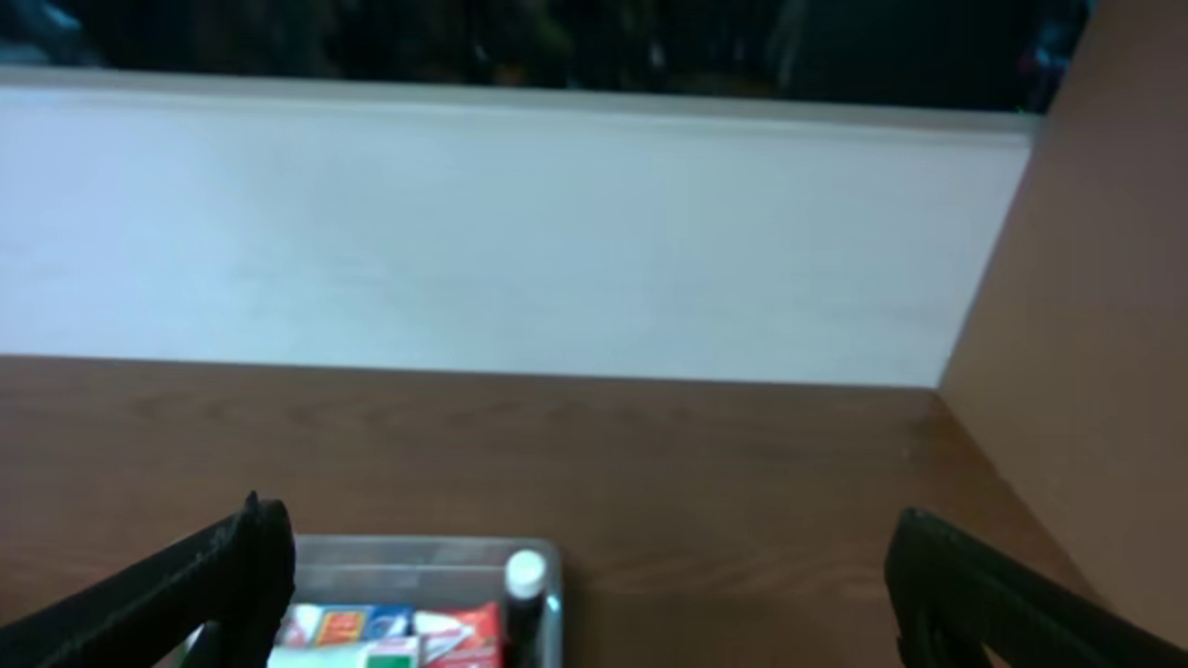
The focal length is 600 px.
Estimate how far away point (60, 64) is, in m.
0.702
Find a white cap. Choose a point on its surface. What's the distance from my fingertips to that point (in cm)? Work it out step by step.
Where the fingertips would meet: at (587, 552), depth: about 9.5 cm
White cap: at (526, 572), depth: about 45.5 cm
Forward = object depth - fingertip depth = 45.5 - 9.5 = 36.0 cm
Right of the fingertips: about -4.7 cm
Down from the fingertips: about 14.8 cm
Distance = sqrt(forward^2 + right^2 + down^2) = sqrt(36.0^2 + (-4.7)^2 + 14.8^2) = 39.2 cm
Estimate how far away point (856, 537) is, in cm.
64.3
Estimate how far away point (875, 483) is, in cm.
71.6
